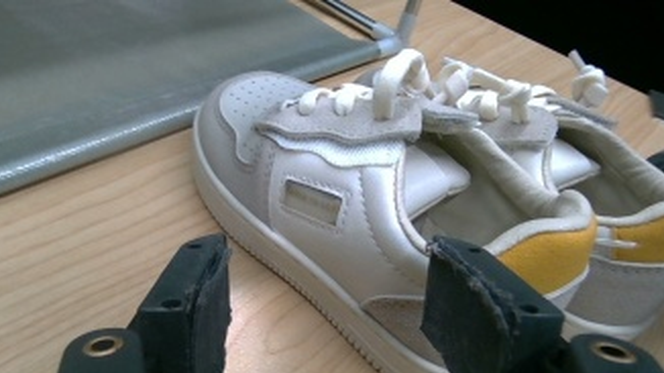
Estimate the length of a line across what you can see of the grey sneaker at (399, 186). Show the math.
Actual span ~ 8.1 cm
Edges: (302, 292), (467, 112)
Span in the image = sqrt((467 - 302)**2 + (292 - 112)**2) = 244 px
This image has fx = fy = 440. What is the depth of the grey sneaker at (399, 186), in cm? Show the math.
Depth = focal length * actual span / span in the image = 440 * 8.1 / 244 = 14.6 cm
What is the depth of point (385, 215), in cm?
12.7
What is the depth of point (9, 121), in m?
0.20
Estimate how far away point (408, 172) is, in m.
0.14
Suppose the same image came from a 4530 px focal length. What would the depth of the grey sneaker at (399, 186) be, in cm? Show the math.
Depth = focal length * actual span / span in the image = 4530 * 8.1 / 244 = 150.4 cm
